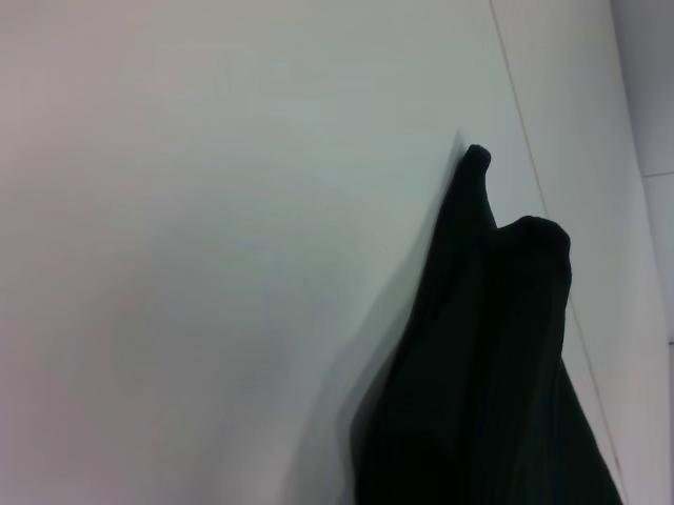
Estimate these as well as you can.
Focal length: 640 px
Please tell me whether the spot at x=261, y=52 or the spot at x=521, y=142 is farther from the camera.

the spot at x=521, y=142

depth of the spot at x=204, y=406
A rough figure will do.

about 14 centimetres

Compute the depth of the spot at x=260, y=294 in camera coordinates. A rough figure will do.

about 16 centimetres

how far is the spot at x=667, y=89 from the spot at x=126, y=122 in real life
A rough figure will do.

about 97 centimetres

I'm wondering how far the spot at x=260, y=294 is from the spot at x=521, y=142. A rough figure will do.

about 29 centimetres

